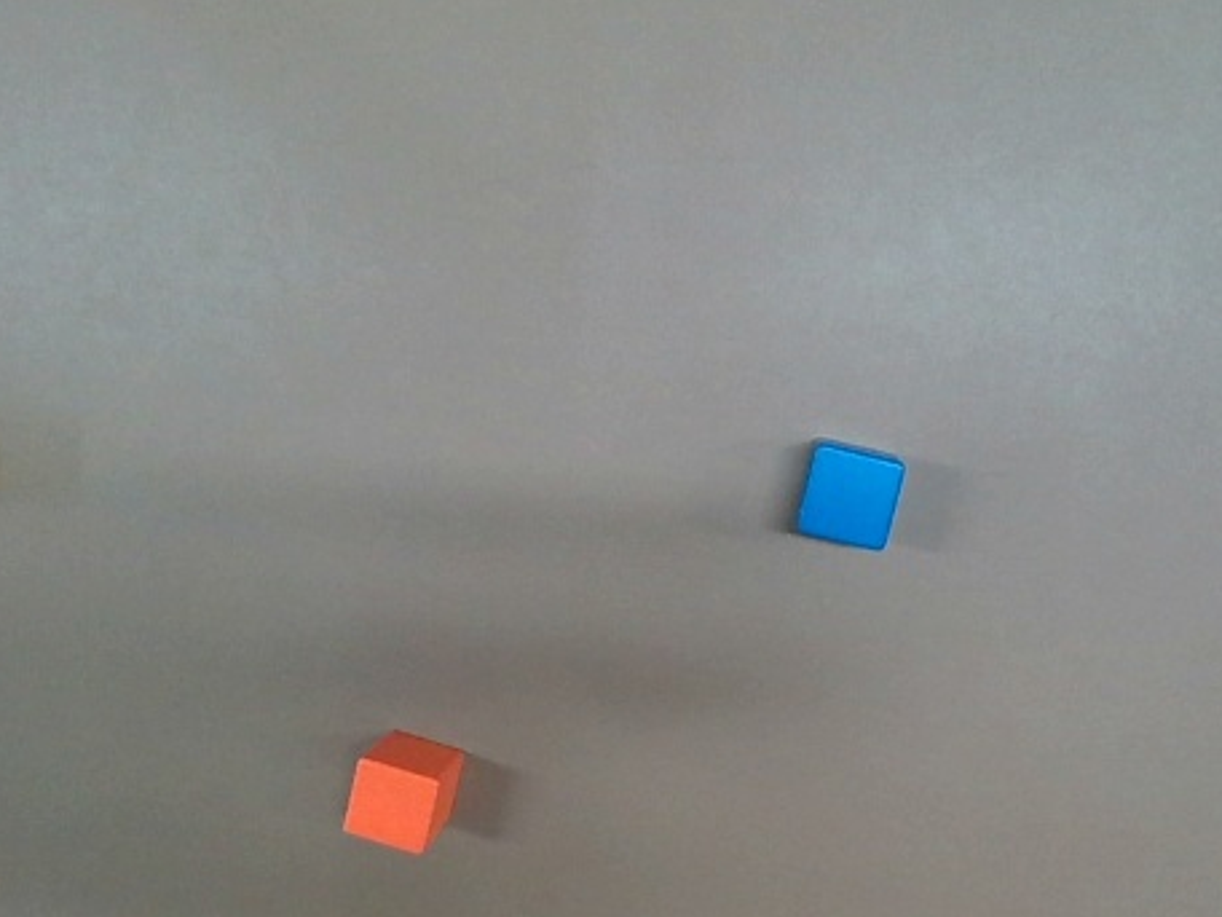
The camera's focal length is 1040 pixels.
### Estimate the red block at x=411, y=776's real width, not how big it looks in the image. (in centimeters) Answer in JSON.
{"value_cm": 5.9}

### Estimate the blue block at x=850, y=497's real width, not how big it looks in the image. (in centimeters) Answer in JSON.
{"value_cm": 4.9}

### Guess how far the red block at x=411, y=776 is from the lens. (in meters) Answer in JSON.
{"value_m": 0.606}

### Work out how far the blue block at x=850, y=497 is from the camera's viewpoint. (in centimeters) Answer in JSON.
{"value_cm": 56.0}

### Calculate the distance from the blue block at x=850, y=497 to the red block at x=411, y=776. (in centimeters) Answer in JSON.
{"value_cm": 30.2}

